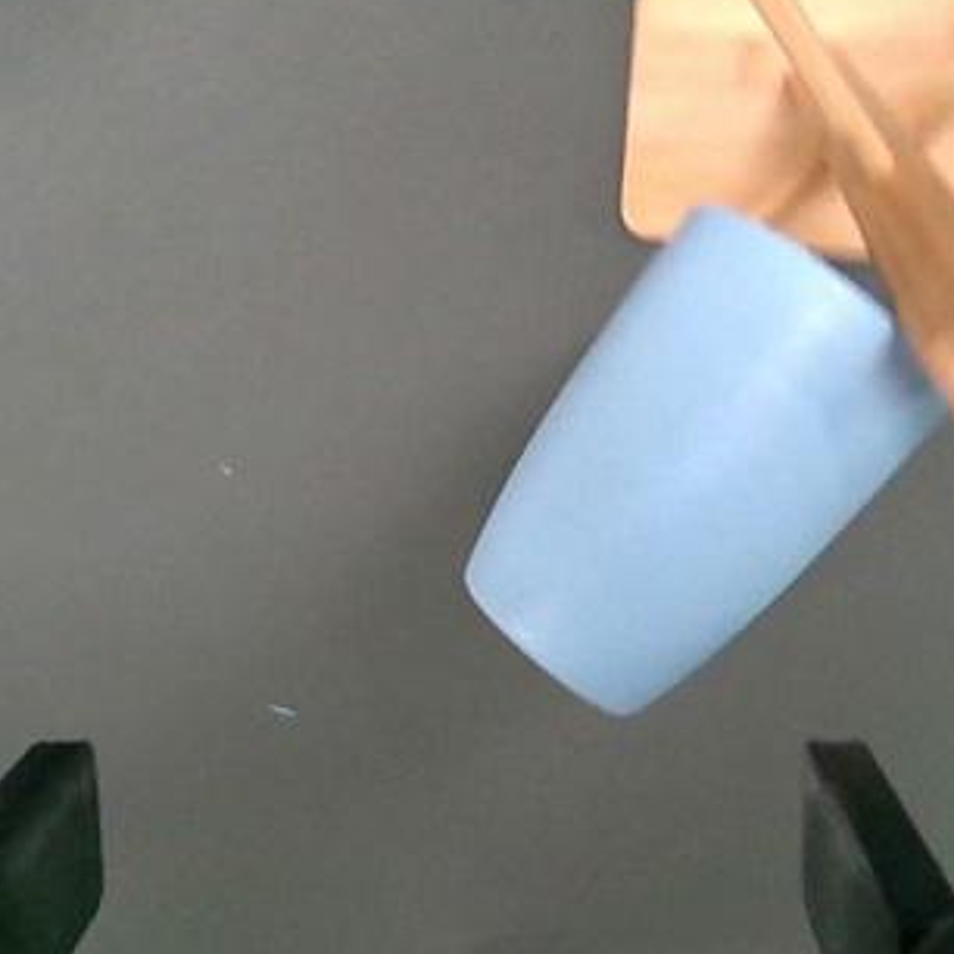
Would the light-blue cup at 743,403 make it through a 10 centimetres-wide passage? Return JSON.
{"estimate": true}
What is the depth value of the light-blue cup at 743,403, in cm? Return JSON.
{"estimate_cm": 25.8}
